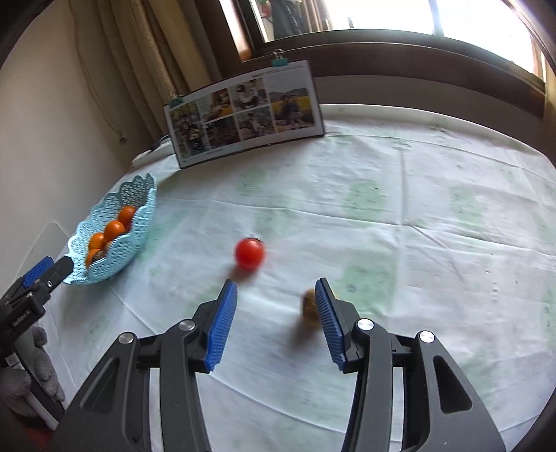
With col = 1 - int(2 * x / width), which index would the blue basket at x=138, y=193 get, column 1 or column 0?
Column 1
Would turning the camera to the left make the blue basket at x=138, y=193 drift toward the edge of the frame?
No
